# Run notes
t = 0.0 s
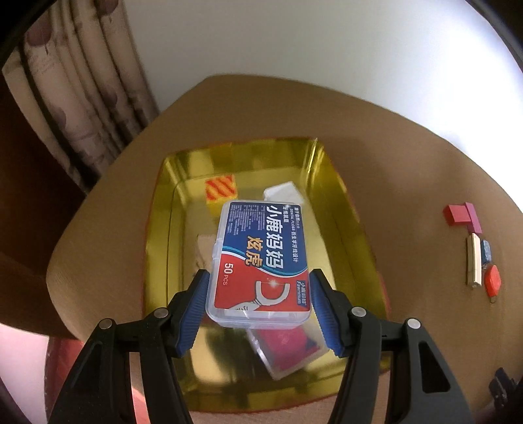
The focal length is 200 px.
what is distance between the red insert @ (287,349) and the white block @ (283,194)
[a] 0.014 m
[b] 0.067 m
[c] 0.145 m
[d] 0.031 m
[c] 0.145 m

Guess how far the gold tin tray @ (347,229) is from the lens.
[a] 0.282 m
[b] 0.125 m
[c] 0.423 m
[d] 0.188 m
[d] 0.188 m

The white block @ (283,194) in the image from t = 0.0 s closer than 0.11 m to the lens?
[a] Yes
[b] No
[b] No

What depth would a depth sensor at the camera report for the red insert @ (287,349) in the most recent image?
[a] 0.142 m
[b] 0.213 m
[a] 0.142 m

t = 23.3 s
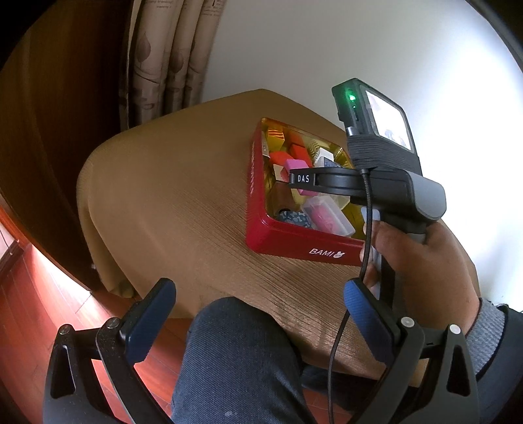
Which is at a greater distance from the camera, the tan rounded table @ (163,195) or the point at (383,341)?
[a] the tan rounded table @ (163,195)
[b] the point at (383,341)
[a] the tan rounded table @ (163,195)

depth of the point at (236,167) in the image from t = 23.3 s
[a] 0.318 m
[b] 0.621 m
[a] 0.318 m

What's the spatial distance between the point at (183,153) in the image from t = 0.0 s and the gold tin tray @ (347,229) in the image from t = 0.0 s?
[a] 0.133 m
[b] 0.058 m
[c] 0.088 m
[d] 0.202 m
[d] 0.202 m

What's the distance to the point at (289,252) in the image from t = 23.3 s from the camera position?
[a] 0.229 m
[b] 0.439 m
[a] 0.229 m

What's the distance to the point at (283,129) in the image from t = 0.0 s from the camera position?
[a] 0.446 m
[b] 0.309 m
[b] 0.309 m

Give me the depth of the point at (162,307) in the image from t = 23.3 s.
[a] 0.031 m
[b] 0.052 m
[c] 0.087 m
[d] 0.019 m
[c] 0.087 m

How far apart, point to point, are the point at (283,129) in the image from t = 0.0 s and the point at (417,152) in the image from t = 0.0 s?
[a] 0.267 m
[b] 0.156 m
[a] 0.267 m

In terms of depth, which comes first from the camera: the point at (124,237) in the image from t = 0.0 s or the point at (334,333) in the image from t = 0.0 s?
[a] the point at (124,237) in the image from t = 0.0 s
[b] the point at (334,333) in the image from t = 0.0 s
[b] the point at (334,333) in the image from t = 0.0 s

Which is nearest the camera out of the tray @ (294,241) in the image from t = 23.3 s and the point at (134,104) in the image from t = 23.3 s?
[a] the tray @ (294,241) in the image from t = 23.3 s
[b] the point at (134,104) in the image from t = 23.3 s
[a] the tray @ (294,241) in the image from t = 23.3 s

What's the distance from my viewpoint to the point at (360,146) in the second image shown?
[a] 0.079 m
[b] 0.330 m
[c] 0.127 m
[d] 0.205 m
[c] 0.127 m

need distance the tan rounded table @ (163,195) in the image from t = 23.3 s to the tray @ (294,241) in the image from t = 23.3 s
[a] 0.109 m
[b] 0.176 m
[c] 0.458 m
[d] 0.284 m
[b] 0.176 m

